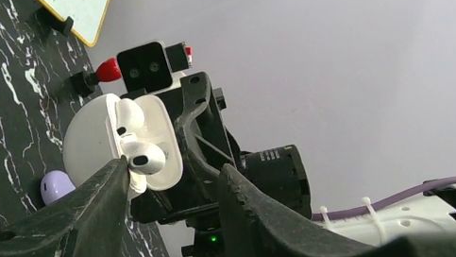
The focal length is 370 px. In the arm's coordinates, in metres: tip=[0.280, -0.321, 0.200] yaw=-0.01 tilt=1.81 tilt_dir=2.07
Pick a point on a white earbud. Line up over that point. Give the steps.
White earbud: at (146, 157)
Going straight down, the gripper lands at: (135, 186)
Gap right in the picture: about -0.008 m (measured parallel to the ground, though from here the point appears right of the landing spot)
Gap up in the picture: about 0.004 m
Picture right, in the arm's axes = (cos(yaw), sin(yaw)) = (cos(-0.01), sin(-0.01)) = (1.000, -0.010)
Picture up, in the arm's axes = (-sin(yaw), cos(yaw)) = (0.010, 1.000)
Move = gap right * picture right + gap up * picture up = -0.008 * (1.000, -0.010) + 0.004 * (0.010, 1.000) = (-0.008, 0.004) m
Goal = tip + move = (0.280, -0.321) + (-0.008, 0.004) = (0.272, -0.317) m
Length of the move = sqrt((-0.008)^2 + 0.004^2) = 0.009 m
Lined up already (within 0.02 m)? 0.009 < 0.02, so yes
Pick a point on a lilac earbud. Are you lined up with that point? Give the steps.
Lilac earbud: at (56, 183)
Going straight down, the gripper lands at: (135, 186)
Gap right in the picture: about 0.048 m (measured parallel to the ground, though from here the point appears left of the landing spot)
Gap up in the picture: about 0.209 m
Picture right, in the arm's axes = (cos(yaw), sin(yaw)) = (cos(-0.01), sin(-0.01)) = (1.000, -0.010)
Picture up, in the arm's axes = (-sin(yaw), cos(yaw)) = (0.010, 1.000)
Move = gap right * picture right + gap up * picture up = 0.048 * (1.000, -0.010) + 0.209 * (0.010, 1.000) = (0.050, 0.209) m
Goal = tip + move = (0.280, -0.321) + (0.050, 0.209) = (0.330, -0.112) m
Length of the move = sqrt(0.050^2 + 0.209^2) = 0.215 m
Lined up (within 0.02 m)? 0.215 >= 0.02, so no
